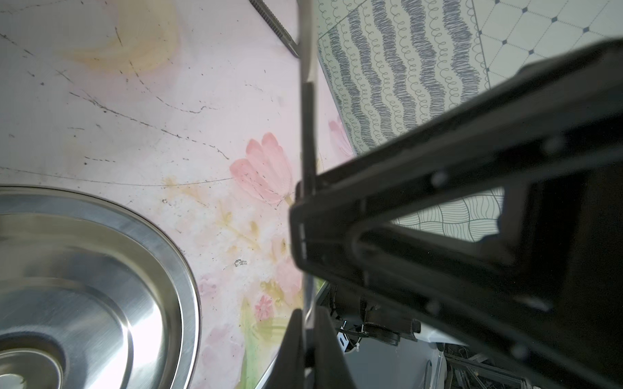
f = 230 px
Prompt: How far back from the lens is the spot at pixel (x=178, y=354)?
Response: approximately 23.7 centimetres

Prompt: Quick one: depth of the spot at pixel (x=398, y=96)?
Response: approximately 50.7 centimetres

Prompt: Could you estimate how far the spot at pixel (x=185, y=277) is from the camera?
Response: approximately 24.9 centimetres

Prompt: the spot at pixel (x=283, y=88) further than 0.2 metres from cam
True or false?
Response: true

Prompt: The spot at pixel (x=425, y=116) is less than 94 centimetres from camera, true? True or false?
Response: true

